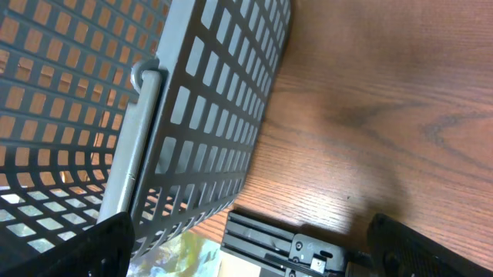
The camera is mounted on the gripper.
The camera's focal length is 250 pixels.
How far is the grey basket @ (74, 29) from the end effector fingertips? Tell me briefly.
The gap between the jaw tips and the grey basket @ (74, 29) is about 305 mm.

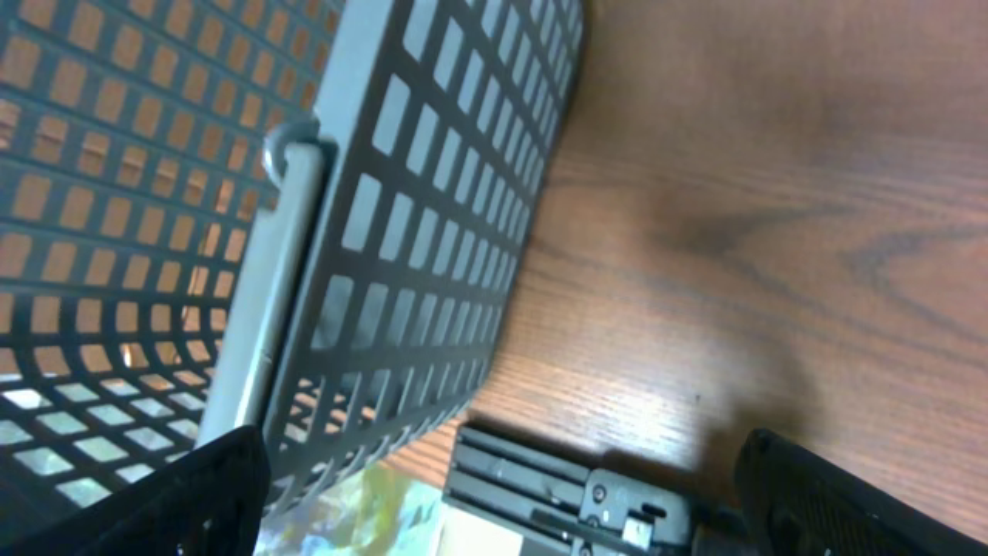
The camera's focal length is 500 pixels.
How far is the grey basket @ (135, 288) from the end effector fingertips? Tell me briefly.
The gap between the jaw tips and the grey basket @ (135, 288) is about 309 mm.

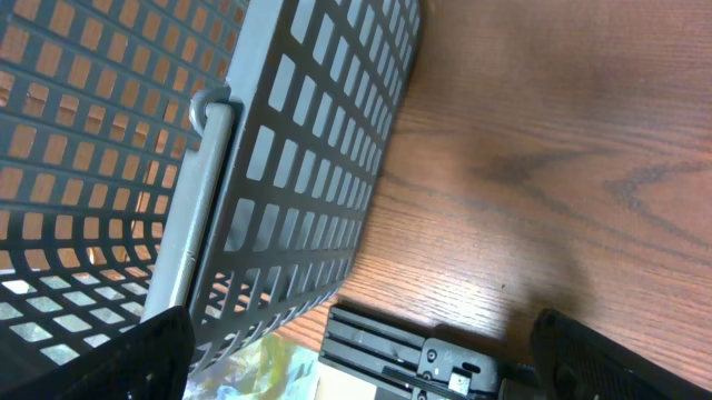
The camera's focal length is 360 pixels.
How far is the grey basket @ (317, 77) from the end effector fingertips? Tell me briefly.
The gap between the jaw tips and the grey basket @ (317, 77) is about 135 mm.

